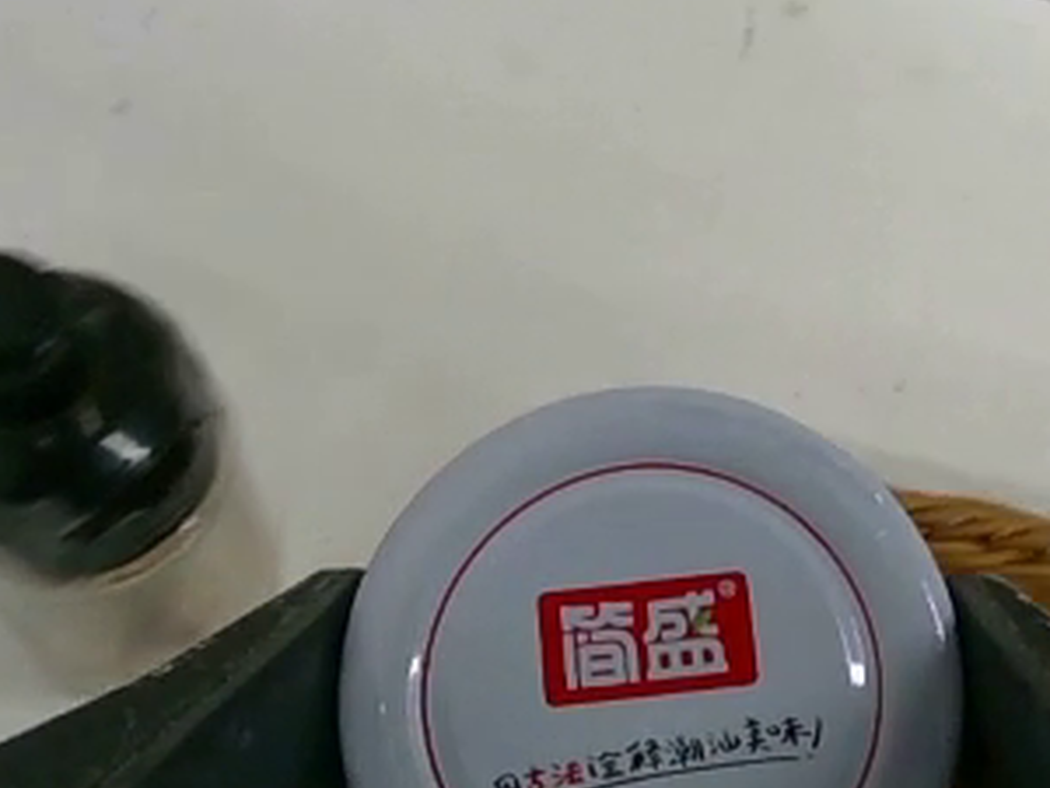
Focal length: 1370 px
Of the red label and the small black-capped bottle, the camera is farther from the small black-capped bottle.
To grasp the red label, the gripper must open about 0.012 m.
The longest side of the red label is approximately 0.021 m.
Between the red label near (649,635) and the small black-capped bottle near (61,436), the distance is 0.157 m.
